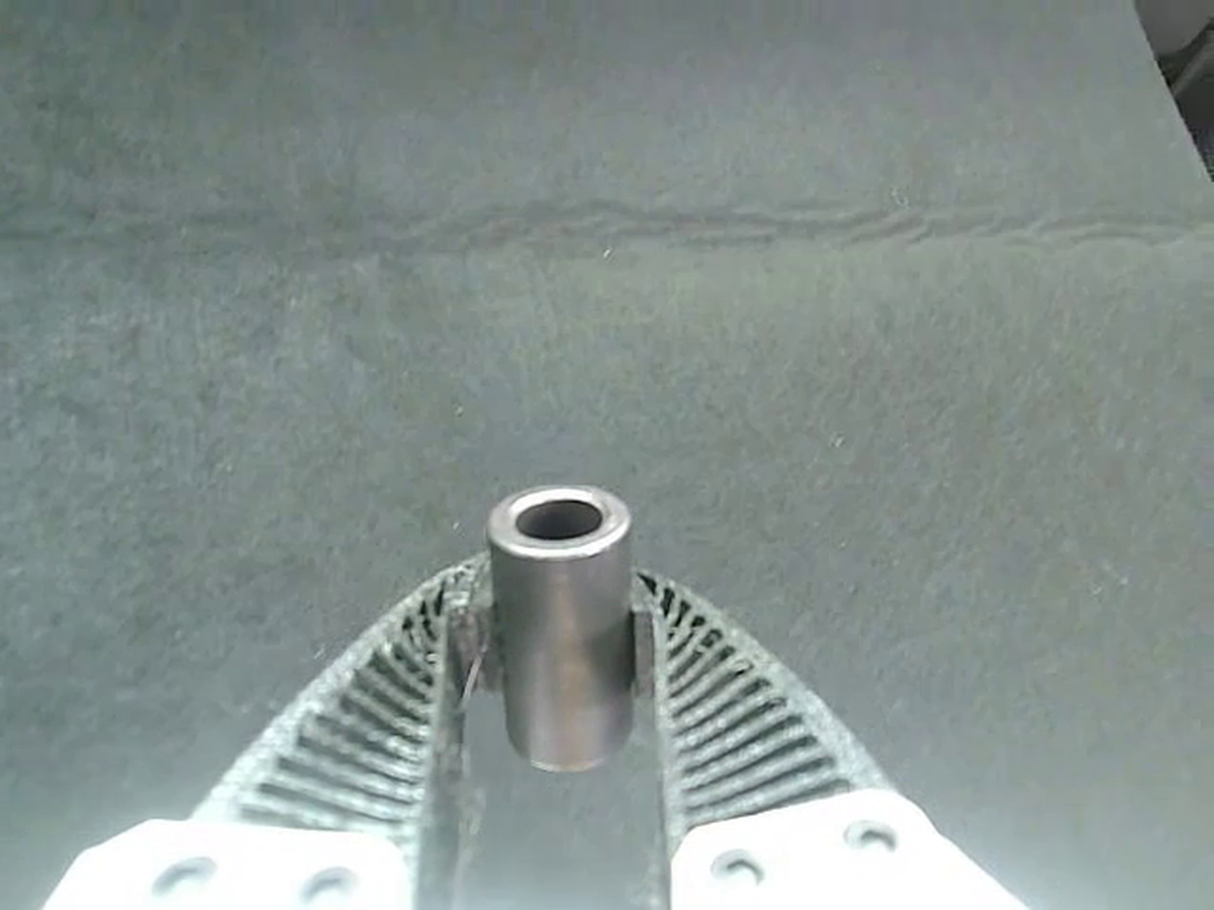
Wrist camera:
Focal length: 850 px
Would you say the dark metal sleeve at (560, 636) is wider than 10 millimetres?
yes
Before I go further, how long is the dark metal sleeve at (560, 636)?
approximately 41 millimetres
